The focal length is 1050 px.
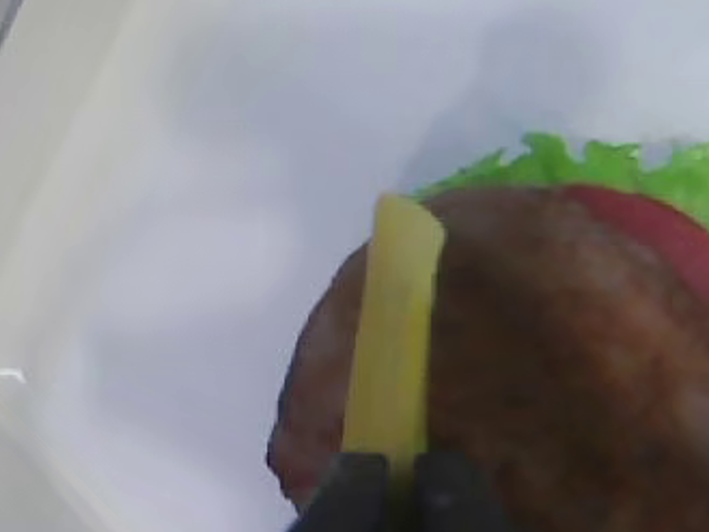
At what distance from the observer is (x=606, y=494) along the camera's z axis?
0.169 m

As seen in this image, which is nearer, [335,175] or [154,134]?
[335,175]

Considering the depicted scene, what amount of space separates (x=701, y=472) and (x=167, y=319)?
0.155 metres

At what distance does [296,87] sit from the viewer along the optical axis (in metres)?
0.251

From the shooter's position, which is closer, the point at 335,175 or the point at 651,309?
the point at 651,309

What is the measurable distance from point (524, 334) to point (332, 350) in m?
0.040

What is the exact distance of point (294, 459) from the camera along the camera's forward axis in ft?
0.672

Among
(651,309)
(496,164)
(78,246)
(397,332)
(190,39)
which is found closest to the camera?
(397,332)

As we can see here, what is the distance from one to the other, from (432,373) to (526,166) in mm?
42

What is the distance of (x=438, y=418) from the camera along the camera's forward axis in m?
0.188

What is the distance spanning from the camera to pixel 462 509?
0.100 metres

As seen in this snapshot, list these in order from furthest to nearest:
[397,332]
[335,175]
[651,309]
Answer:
[335,175] > [651,309] > [397,332]

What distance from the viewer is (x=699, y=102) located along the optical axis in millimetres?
201

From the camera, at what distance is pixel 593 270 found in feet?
0.555

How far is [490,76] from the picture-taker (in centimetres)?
22.5

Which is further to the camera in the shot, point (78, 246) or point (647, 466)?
point (78, 246)

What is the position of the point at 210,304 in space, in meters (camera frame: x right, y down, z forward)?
(-0.036, 0.010, 0.268)

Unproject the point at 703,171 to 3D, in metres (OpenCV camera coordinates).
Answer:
(0.060, -0.016, 0.180)

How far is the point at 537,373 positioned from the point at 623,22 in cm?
7.8

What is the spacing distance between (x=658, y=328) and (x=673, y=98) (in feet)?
0.198

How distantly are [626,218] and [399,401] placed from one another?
0.070 meters

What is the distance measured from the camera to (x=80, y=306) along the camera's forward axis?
29.2cm

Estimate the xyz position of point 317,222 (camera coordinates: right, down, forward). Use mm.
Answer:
(-9, -10, 249)
